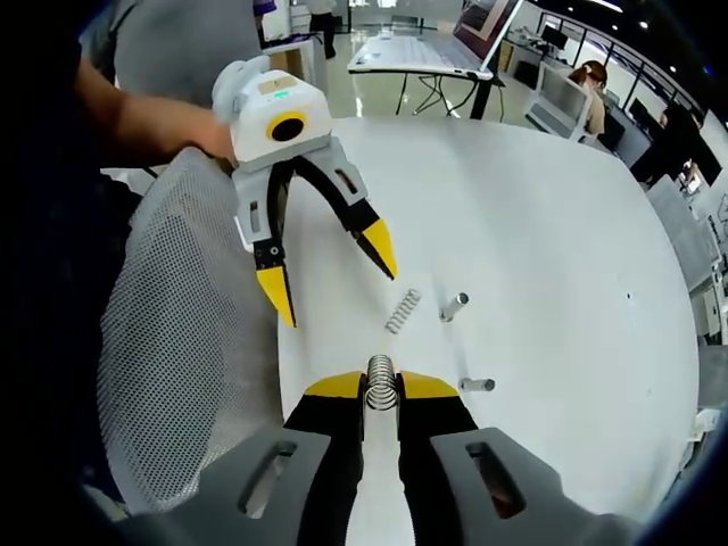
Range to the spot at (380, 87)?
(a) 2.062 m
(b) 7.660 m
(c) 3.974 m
a
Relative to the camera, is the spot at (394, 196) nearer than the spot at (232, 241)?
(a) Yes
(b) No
b
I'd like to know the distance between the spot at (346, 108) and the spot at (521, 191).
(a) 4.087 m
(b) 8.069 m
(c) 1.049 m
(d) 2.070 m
d
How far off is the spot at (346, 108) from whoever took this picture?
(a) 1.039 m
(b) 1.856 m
b
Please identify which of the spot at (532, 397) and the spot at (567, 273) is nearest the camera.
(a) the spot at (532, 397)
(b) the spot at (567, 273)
a
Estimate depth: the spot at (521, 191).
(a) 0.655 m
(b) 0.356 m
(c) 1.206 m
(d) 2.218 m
b
